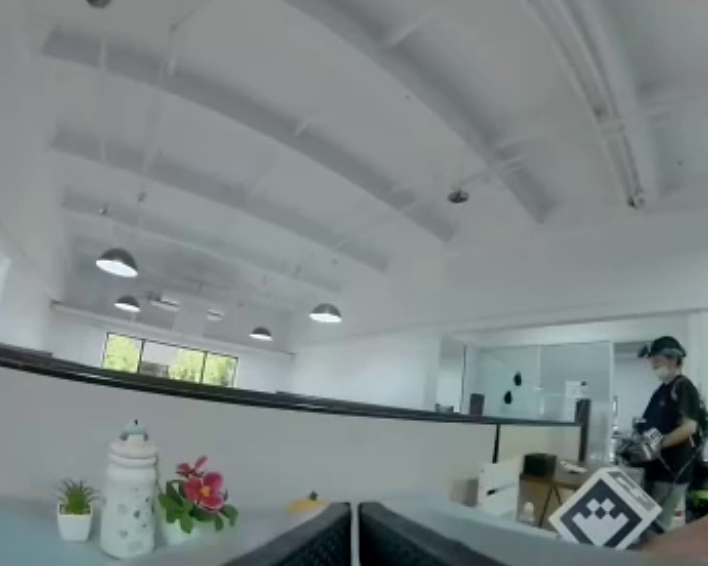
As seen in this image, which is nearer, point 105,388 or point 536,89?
point 105,388

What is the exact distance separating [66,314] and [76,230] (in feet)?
5.122

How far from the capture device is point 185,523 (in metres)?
0.306

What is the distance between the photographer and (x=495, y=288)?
4.217 metres

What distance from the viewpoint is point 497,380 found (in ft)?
16.682

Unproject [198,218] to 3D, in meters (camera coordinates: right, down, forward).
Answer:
(-2.447, -1.095, 4.683)

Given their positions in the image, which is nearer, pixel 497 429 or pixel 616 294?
pixel 497 429

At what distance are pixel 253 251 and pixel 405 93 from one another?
397.0cm

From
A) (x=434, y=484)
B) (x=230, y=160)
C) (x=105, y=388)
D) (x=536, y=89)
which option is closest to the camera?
(x=105, y=388)

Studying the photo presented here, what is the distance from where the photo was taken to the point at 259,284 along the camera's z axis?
6126mm

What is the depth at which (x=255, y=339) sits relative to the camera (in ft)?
19.214

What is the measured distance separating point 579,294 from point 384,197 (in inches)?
106.65

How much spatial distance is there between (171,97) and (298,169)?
1.669 metres

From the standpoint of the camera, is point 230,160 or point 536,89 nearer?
point 536,89

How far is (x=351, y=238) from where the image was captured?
5.239m

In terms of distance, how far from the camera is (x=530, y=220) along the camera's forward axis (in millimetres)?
3993

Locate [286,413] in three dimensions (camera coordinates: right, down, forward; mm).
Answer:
(-157, 294, 650)

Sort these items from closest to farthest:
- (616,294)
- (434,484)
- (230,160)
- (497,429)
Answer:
(434,484)
(497,429)
(616,294)
(230,160)

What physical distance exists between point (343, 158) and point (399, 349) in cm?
312.4

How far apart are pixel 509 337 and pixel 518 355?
1.759 ft

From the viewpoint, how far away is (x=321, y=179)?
4059 millimetres

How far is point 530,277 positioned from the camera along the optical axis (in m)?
3.865

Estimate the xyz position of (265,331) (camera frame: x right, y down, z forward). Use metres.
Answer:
(-1.653, 0.869, 5.601)
